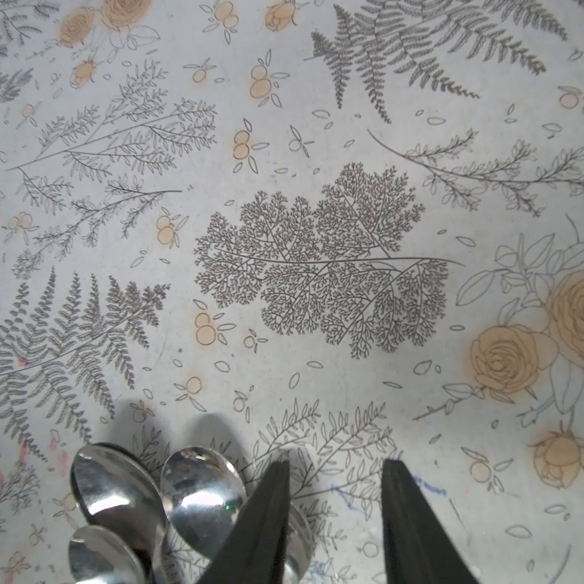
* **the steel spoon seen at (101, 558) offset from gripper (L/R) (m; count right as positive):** -0.11
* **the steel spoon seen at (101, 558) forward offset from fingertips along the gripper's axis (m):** 0.02
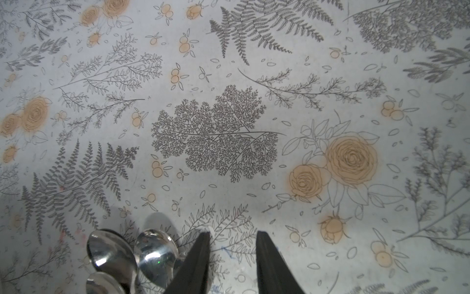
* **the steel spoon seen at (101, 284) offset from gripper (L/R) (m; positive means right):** -0.12
